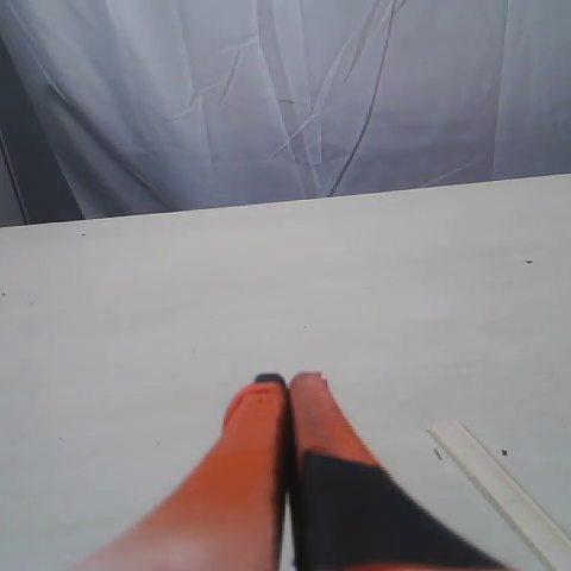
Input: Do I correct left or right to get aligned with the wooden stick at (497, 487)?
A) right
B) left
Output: A)
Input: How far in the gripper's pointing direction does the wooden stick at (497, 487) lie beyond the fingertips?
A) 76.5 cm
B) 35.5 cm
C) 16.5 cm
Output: C)
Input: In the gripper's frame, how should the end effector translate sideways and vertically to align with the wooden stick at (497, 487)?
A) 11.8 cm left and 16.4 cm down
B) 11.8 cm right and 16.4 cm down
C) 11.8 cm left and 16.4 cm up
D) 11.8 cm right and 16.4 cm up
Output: B)
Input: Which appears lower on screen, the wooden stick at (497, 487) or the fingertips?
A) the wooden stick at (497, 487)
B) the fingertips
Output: A)
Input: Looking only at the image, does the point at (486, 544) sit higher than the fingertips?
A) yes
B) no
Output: B)
